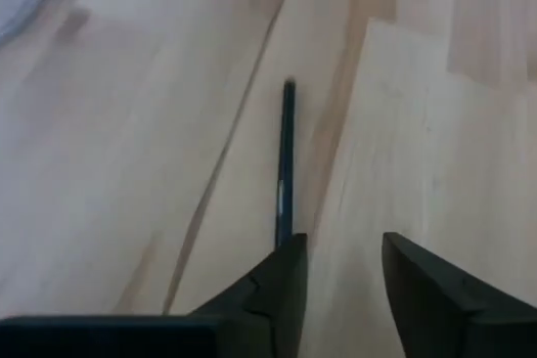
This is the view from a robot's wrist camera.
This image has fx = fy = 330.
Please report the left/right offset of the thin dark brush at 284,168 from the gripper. Left: 2.3 centimetres.
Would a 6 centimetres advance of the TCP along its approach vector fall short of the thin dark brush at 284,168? No.
